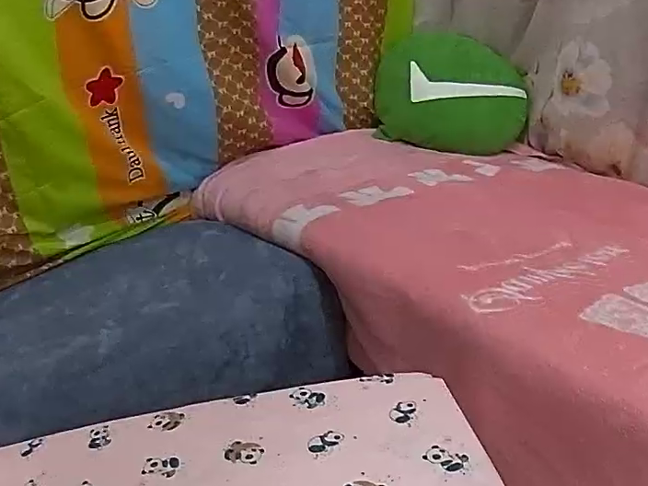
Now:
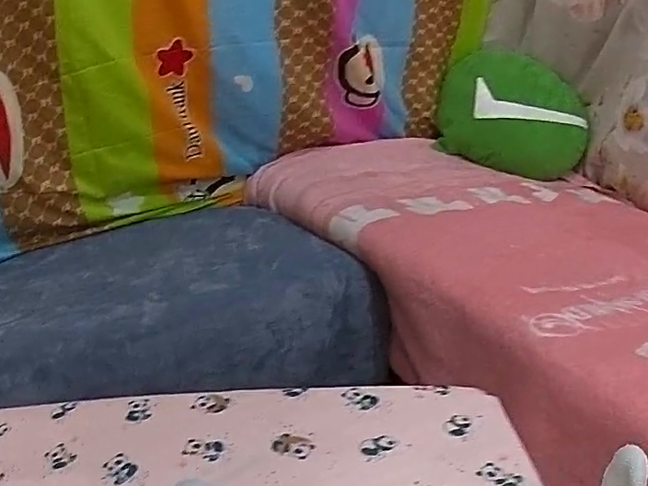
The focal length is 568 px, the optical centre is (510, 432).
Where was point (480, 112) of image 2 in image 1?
[416, 96]
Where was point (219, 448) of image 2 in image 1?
[175, 464]
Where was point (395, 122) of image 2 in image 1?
[333, 117]
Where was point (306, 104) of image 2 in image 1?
[240, 112]
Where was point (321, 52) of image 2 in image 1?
[249, 58]
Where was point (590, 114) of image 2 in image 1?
[527, 84]
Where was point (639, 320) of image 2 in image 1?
[582, 285]
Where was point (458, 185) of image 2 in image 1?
[399, 171]
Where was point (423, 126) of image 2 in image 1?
[362, 116]
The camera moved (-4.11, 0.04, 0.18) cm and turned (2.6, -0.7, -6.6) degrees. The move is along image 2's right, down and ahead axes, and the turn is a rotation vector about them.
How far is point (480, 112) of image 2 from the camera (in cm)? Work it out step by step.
Same point in image 1: (416, 96)
Lens distortion: too large to triangulate
Depth by eye ≈ 108.3 cm
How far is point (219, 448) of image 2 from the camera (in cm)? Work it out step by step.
Same point in image 1: (175, 464)
Lens distortion: too large to triangulate
Depth by eye ≈ 41.1 cm
